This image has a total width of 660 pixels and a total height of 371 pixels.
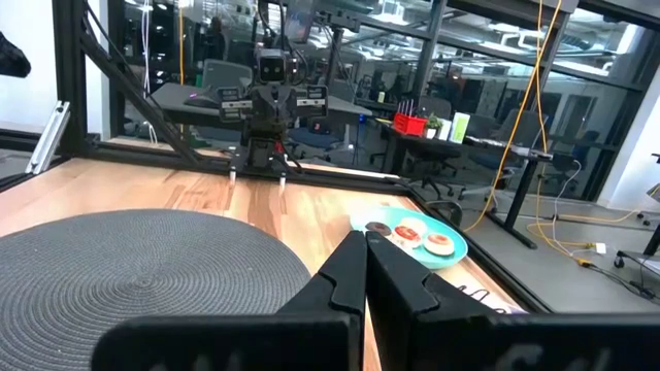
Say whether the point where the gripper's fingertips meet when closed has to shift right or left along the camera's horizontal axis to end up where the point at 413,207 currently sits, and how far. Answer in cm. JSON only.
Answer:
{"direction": "right", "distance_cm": 17.0}

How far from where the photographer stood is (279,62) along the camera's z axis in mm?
581

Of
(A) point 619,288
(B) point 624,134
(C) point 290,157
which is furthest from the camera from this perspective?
(B) point 624,134

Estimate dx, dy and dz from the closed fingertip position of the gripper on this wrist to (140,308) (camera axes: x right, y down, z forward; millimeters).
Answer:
(-205, 102, 220)

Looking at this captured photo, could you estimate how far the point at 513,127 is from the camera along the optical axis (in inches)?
121.76

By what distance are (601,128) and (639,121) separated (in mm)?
374

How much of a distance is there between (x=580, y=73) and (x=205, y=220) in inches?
186.54

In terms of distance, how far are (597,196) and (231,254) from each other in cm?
527.3

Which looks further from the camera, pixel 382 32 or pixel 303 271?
pixel 382 32

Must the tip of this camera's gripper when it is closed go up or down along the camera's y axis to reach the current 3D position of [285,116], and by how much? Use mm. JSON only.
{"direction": "up", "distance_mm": 139}

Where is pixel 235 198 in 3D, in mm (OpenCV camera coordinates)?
(-194, 20, 643)

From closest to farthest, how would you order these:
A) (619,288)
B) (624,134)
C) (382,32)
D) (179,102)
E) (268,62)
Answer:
(268,62)
(179,102)
(619,288)
(382,32)
(624,134)

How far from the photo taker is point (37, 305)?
0.308 meters

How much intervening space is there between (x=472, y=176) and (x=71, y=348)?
384.8 centimetres

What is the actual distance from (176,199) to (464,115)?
8.273 ft

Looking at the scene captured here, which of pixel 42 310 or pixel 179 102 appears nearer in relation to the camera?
pixel 42 310

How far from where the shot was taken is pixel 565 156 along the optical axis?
415.4 centimetres

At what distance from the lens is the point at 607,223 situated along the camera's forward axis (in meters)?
3.752

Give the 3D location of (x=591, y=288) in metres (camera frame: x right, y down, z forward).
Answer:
(1.741, 0.684, 2.252)

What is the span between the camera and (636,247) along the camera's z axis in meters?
3.140

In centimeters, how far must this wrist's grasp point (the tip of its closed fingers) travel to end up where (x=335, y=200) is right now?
62.3

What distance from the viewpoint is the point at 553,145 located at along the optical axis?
410.1cm

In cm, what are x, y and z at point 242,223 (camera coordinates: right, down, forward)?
(-15.2, 5.8, 54.5)

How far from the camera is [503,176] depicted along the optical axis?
3.575 meters

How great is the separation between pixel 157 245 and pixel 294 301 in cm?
44.2

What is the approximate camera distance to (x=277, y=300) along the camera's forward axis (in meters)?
0.377

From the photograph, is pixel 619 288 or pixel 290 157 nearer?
pixel 290 157
